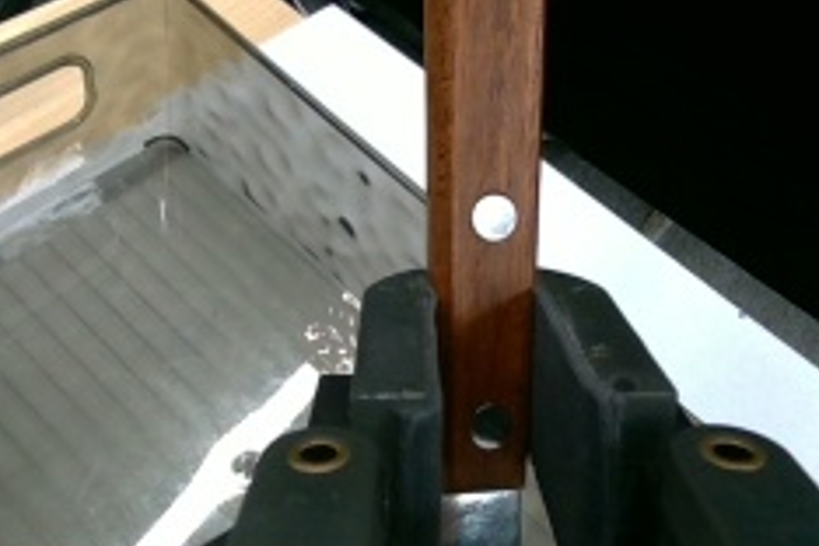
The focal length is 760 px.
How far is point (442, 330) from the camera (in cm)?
9.2
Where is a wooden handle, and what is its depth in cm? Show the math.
Location: (495, 141)
Opposite edges: (428, 176), (537, 176)
Size in pixels = 537 - 428 = 109 px
Actual size ≈ 1.2 cm
Depth = focal length * actual size / size in pixels = 760 * 1.2 / 109 = 8.4 cm
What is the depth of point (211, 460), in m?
0.25
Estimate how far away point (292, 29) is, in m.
0.38
